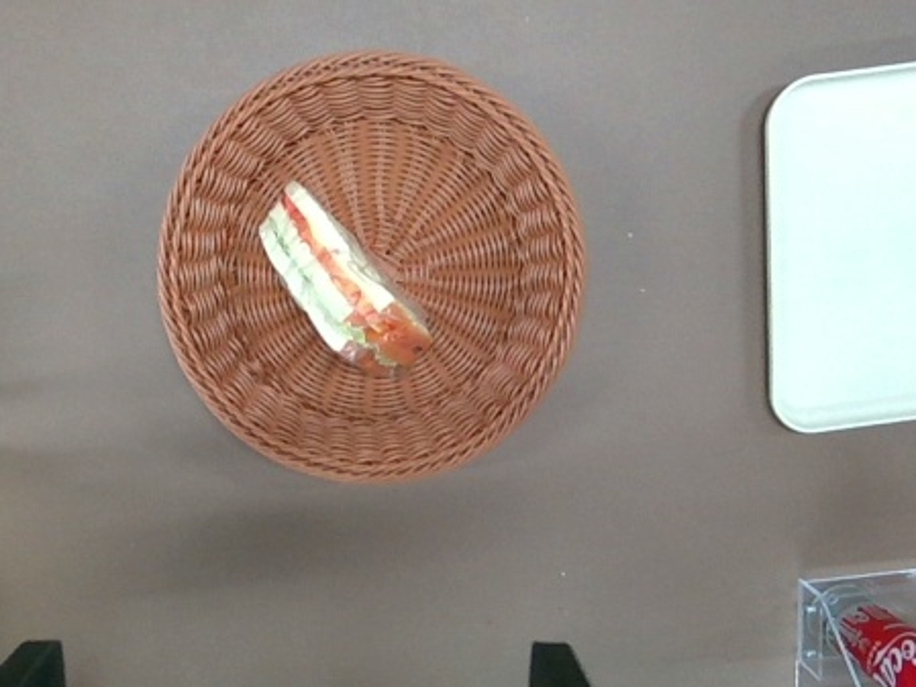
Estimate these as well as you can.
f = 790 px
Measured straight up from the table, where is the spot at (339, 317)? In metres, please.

0.124

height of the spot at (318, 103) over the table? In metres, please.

0.033

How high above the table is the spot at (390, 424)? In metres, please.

0.021

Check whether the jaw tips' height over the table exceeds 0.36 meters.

Yep.

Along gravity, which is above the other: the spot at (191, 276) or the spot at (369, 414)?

spot at (191, 276)

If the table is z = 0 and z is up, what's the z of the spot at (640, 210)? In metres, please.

0.000

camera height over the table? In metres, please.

0.605

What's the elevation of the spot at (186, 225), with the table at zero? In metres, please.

0.048

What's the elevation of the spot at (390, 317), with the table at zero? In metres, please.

0.129

